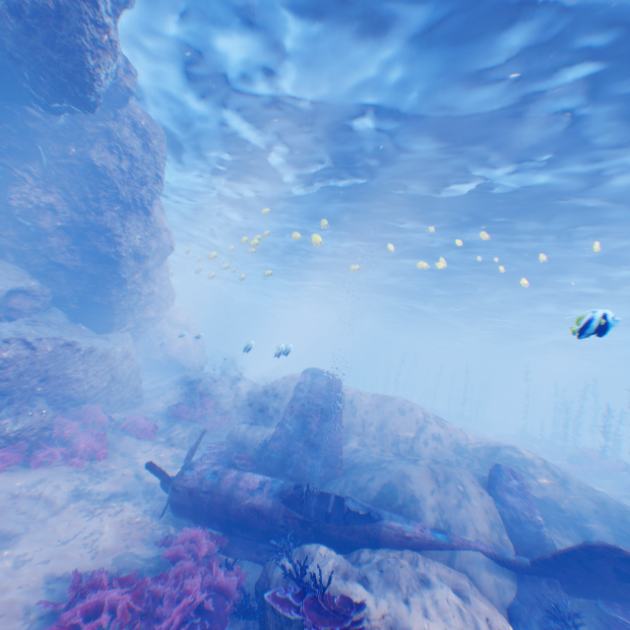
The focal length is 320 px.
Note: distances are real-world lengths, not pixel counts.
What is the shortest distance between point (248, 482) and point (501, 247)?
18.0 metres

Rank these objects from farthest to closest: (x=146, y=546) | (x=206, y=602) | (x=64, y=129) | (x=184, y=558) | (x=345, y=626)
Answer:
(x=64, y=129)
(x=146, y=546)
(x=184, y=558)
(x=206, y=602)
(x=345, y=626)

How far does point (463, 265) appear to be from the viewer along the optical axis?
21969mm

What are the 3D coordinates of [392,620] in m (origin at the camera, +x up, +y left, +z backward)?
(-4.78, -1.21, -4.93)

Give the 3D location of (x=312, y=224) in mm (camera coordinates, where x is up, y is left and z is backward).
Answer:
(5862, 160, -20500)

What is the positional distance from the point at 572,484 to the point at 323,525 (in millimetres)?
8474

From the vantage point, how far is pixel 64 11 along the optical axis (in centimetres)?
648

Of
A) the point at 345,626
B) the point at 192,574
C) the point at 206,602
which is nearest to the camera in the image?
the point at 345,626

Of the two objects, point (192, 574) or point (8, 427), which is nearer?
point (192, 574)

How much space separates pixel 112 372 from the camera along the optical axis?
13.2 metres

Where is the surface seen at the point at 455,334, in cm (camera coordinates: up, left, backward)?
(-312, -2278, -5116)

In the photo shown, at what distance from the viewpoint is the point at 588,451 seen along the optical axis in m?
22.7

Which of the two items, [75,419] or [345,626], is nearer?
[345,626]

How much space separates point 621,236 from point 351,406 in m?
14.8

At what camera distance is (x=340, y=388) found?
43.8ft

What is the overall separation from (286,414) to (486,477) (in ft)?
22.1

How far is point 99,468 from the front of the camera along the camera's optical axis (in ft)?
33.3

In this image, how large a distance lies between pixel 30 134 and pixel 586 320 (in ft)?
53.8

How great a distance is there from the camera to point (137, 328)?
1772 cm

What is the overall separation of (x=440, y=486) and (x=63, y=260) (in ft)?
52.0

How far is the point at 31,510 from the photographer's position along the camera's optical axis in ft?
24.9

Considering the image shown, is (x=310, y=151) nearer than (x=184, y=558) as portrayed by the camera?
No

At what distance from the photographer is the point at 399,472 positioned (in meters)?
8.70
